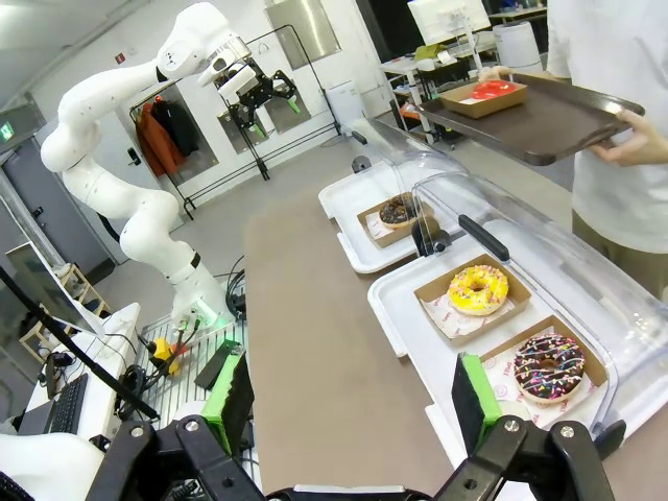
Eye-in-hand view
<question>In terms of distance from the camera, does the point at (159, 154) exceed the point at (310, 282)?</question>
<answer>Yes.</answer>
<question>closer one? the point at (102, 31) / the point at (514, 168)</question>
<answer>point at (514, 168)</answer>
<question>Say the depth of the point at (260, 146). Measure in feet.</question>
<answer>13.3</answer>
